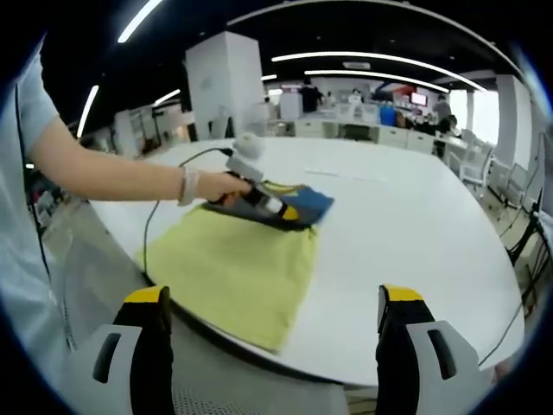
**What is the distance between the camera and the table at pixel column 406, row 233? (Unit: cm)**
about 32.0 cm

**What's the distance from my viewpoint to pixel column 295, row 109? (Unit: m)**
about 2.350 m

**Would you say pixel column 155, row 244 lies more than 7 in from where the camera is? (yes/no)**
yes

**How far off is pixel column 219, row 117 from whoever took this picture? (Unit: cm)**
about 172.7 cm

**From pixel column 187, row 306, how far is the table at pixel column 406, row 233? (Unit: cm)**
about 44.4 cm

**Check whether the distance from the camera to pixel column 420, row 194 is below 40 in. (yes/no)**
yes

